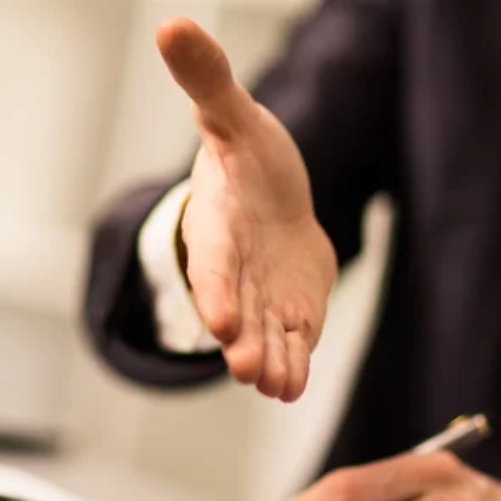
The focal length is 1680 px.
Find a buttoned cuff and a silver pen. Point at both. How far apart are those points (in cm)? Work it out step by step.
Buttoned cuff: at (170, 279), depth ~ 80.5 cm
Silver pen: at (430, 445), depth ~ 82.1 cm
Offset across the image ~ 14.9 cm
Depth offset = 82.1 - 80.5 = 1.6 cm
Distance = sqrt(offset across the image**2 + depth offset**2) = sqrt(14.9**2 + 1.6**2) = 15.0 cm
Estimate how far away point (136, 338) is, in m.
0.947
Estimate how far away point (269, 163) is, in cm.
73.2
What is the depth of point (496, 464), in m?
1.079
